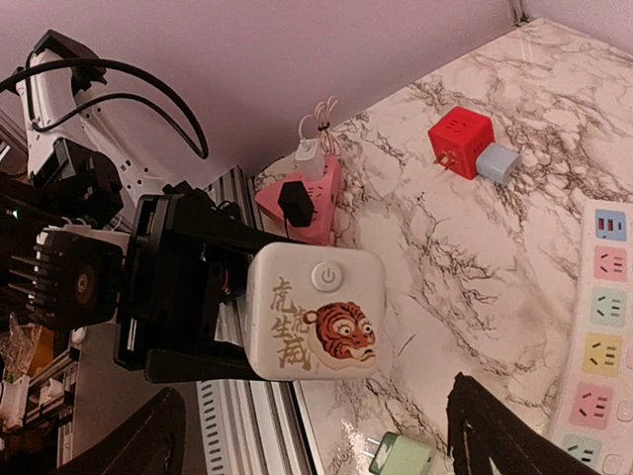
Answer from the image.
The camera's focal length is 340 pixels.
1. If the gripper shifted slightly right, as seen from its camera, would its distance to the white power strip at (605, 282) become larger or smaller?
Smaller.
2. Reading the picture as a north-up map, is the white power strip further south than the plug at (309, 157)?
Yes.
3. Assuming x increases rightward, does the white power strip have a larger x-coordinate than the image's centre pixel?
Yes.
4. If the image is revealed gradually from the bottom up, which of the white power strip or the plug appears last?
The plug.
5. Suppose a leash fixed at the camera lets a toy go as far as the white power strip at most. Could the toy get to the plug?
No.
